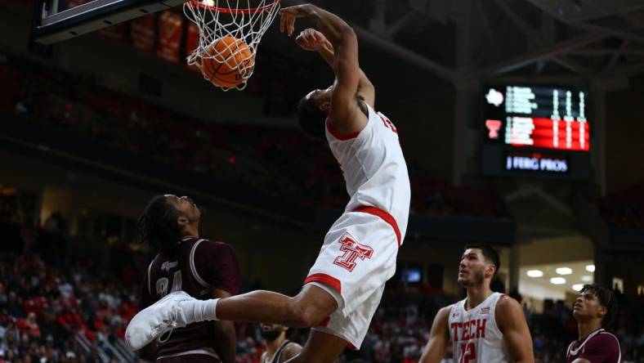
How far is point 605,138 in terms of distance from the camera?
95.0 ft

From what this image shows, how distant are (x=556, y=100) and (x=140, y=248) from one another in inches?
474

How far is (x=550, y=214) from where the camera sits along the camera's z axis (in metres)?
29.3

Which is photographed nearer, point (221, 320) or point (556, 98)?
point (221, 320)

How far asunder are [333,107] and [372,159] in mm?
378

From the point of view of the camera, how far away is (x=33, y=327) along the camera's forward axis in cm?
1510

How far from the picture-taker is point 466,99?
28.5 metres

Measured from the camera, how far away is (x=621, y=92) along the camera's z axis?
28.9 meters

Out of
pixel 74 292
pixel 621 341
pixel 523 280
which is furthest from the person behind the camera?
pixel 523 280

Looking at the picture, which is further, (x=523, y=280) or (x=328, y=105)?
(x=523, y=280)

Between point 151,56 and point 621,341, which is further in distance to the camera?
point 151,56

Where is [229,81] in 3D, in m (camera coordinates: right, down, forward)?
(-0.69, -0.75, 6.99)

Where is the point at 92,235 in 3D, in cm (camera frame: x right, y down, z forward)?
(-605, 143, 2467)

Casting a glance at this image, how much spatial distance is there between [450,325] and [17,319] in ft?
34.9

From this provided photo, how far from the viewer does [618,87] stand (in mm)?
28531

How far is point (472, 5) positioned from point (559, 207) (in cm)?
658

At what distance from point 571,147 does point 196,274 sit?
878 inches

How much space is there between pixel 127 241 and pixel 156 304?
22354 mm

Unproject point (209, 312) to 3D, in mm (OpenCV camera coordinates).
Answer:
(-558, 651, 4645)

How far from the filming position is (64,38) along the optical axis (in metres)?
7.27

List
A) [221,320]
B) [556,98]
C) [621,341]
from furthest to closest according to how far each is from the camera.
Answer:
[556,98]
[621,341]
[221,320]

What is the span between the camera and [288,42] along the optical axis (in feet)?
102

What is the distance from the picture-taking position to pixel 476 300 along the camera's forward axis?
646cm
